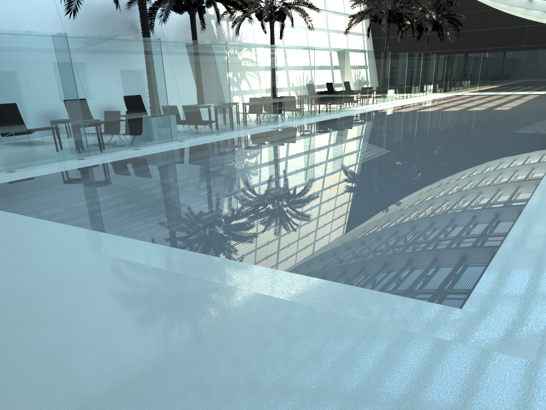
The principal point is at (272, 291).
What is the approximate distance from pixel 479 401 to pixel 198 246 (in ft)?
11.1

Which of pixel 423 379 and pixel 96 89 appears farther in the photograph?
pixel 96 89

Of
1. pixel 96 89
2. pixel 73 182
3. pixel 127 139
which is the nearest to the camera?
pixel 73 182

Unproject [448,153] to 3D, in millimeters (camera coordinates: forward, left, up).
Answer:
(10108, -3809, 3000)

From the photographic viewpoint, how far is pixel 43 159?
1044cm

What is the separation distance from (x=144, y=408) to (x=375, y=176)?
6.70 m

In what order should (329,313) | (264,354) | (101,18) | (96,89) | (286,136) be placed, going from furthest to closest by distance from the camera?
(101,18)
(286,136)
(96,89)
(329,313)
(264,354)

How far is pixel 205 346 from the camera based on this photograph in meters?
3.06

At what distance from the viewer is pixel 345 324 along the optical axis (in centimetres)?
326

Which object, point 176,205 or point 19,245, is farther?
point 176,205

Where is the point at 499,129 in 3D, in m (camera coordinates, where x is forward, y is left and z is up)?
(13.64, -6.64, 4.74)

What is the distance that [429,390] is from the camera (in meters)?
2.55

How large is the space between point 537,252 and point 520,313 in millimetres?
1430

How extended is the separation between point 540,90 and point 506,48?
4.21m

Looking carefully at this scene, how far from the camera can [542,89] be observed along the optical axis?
32.4 m

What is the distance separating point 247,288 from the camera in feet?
12.9

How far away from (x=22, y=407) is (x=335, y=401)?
171cm

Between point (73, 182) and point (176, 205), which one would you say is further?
point (73, 182)

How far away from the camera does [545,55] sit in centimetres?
3155

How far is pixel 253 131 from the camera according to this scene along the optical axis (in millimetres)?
15561

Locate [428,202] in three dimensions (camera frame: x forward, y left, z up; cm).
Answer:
(638, -214, 122)

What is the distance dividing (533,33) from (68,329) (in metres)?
39.7

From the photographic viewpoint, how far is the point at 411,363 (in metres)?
2.79
